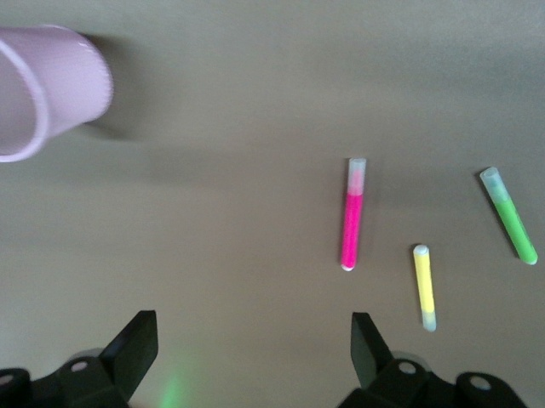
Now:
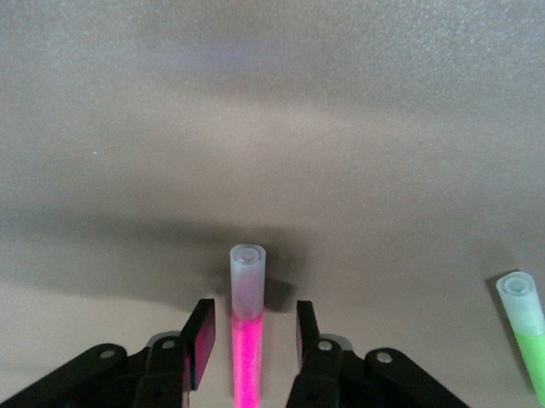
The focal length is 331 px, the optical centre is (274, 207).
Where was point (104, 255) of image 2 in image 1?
[291, 167]
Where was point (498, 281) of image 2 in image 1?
[480, 174]
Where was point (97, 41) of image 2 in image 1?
[310, 72]
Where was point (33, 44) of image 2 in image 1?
[287, 75]
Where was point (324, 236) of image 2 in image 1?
[392, 151]
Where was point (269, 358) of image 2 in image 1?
[362, 230]
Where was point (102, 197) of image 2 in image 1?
[297, 137]
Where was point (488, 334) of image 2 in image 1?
[481, 208]
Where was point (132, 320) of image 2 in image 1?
[295, 206]
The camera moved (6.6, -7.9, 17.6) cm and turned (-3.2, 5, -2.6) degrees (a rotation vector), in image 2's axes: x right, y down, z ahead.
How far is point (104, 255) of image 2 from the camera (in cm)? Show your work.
Same point in image 1: (291, 167)
Lens distortion: small
Without the rotation = (291, 167) rotated by (3.2, -5, 2.6) degrees = (264, 148)
Disparity in x = 264 - 104 = 160 px
Pixels from centre = 264 - 274 = -10 px
Depth = (focal length · move right - pixels from centre · move ahead) / disparity = (331 · 6.6 - (-10) · 17.6) / 160 = (2184.6 - (-176)) / 160 = 2360.6 / 160 = 14.8 cm
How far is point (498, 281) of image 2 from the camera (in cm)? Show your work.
Same point in image 1: (480, 174)
Lens distortion: small
Without the rotation = (480, 174) rotated by (3.2, -5, 2.6) degrees = (445, 166)
Disparity in y = 166 - 281 = -115 px
Pixels from centre = 166 - 207 = -41 px
Depth = (focal length · move down - pixels from centre · move ahead) / disparity = (331 · (-7.9) - (-41) · 17.6) / (-115) = (-2614.9 - (-721.6)) / (-115) = -1893.3 / (-115) = 16.5 cm
